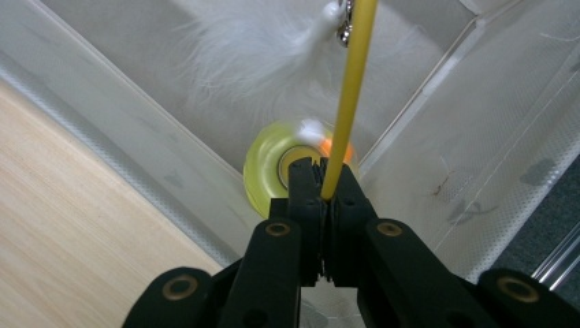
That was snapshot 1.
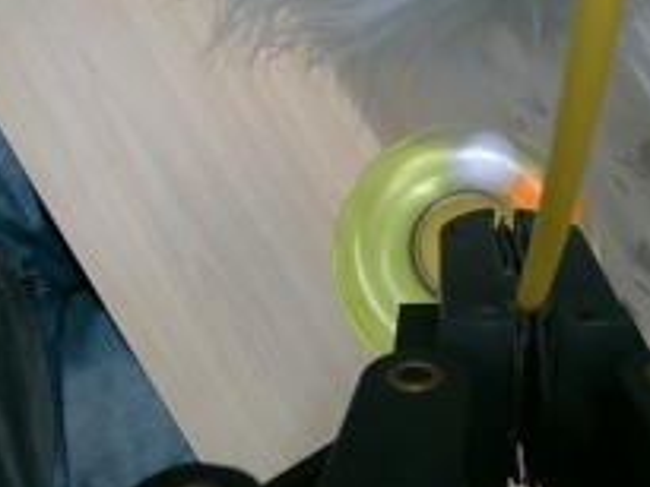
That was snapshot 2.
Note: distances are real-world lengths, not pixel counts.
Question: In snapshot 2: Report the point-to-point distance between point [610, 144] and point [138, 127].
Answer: 11.7 in.

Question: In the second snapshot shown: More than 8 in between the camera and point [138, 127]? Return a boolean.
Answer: True

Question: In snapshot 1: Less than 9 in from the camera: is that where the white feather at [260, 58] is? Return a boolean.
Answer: False

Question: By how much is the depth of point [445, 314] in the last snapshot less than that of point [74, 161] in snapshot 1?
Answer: 8.4 in.

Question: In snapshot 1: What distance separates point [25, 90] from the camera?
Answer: 3.9 in.

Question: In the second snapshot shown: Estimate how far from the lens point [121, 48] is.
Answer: 17.8 in.

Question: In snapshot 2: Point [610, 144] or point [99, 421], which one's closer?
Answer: Point [610, 144].

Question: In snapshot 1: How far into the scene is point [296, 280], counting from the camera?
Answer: 2.3 in.

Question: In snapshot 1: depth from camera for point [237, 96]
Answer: 11.5 in.

